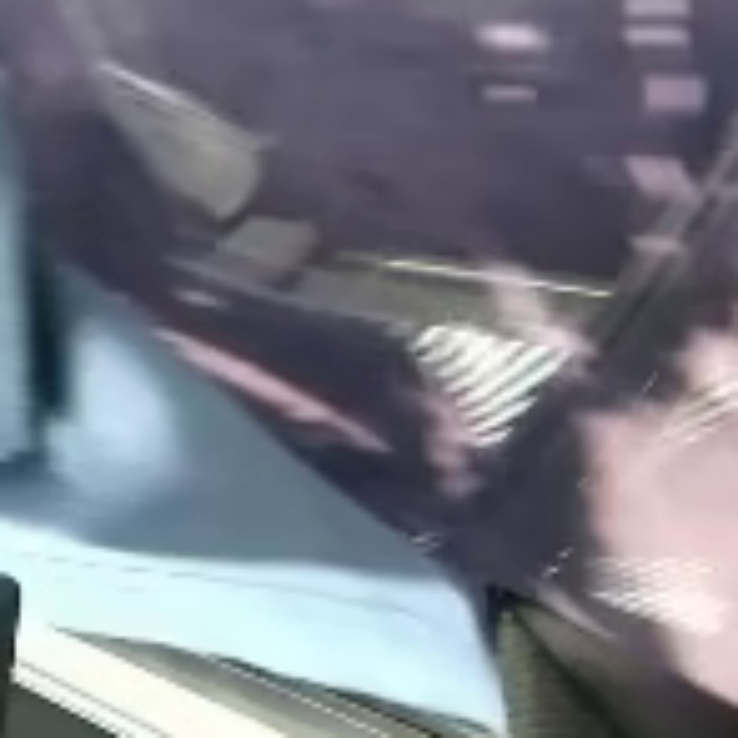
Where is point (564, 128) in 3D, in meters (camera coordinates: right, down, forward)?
(0.021, -0.027, 0.135)

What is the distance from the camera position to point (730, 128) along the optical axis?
0.12 meters

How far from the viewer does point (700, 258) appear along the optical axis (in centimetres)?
13.6

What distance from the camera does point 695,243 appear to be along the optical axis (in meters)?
0.14

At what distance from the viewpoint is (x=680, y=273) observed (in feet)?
0.45

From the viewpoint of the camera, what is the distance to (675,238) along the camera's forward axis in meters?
0.14

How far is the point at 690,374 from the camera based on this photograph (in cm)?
14.5

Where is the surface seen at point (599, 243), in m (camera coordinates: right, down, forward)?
(0.027, -0.015, 0.141)

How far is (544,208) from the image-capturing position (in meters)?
0.14

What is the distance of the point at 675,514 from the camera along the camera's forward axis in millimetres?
159

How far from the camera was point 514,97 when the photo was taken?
0.445 ft
